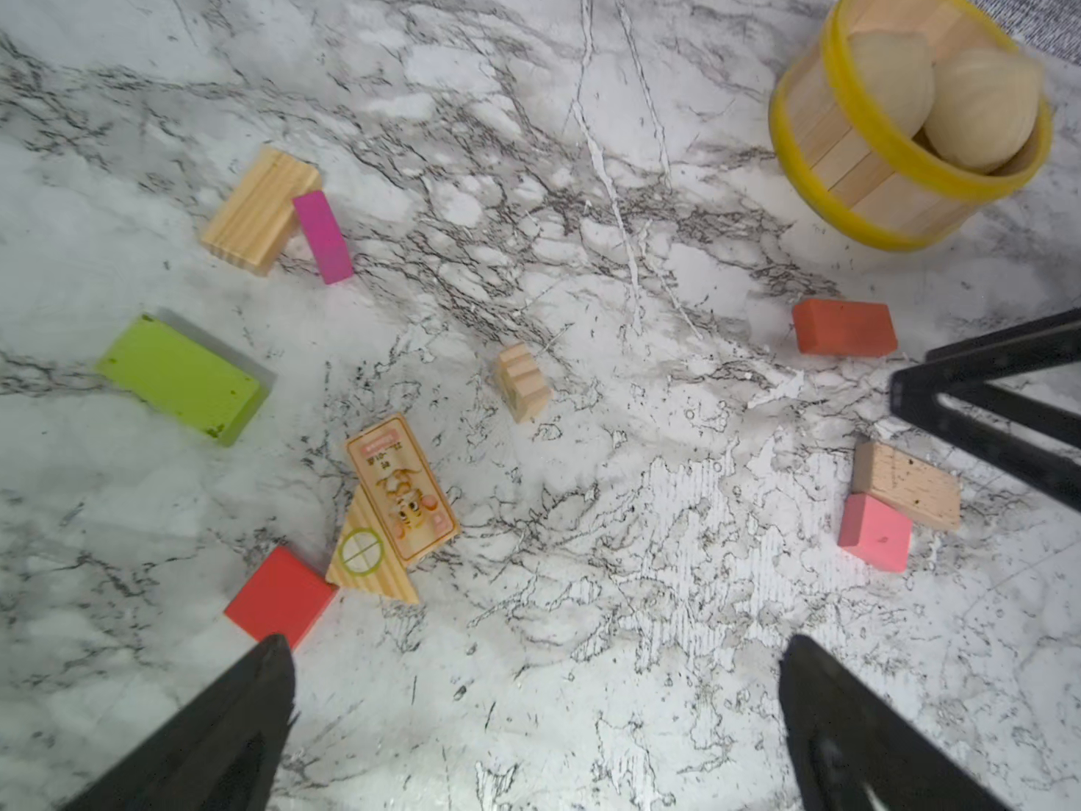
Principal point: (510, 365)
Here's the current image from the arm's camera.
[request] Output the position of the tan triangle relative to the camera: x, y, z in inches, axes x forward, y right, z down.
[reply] (8.3, -2.8, 2.8)
